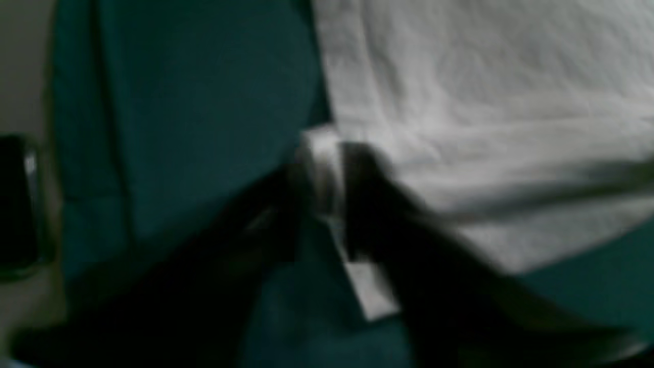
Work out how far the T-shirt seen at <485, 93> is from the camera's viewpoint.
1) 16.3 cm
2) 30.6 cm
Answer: 1
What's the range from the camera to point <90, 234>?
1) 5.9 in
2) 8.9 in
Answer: 1
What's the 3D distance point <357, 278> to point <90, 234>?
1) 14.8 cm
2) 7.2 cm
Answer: 1
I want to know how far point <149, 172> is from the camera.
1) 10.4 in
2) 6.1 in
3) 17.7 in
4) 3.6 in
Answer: 2
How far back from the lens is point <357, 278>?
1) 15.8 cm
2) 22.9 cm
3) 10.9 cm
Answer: 1
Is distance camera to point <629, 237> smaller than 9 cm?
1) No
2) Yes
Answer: 1
